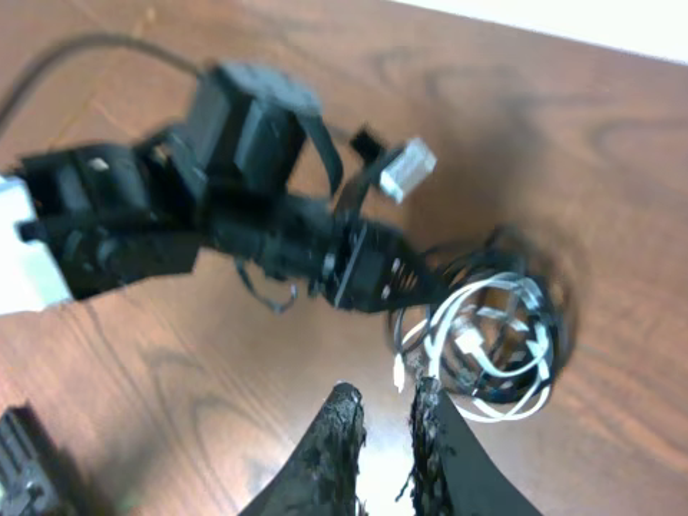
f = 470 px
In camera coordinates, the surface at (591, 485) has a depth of 34.8 centimeters.
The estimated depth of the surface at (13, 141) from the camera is 83.9 centimeters.
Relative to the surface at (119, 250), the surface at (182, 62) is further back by 51.7 centimeters.
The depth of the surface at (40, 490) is 55.7 centimeters.
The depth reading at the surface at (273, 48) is 69.5 centimeters.
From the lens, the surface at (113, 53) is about 87.7 centimeters away.
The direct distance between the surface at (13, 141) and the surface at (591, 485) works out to 98.4 centimeters.
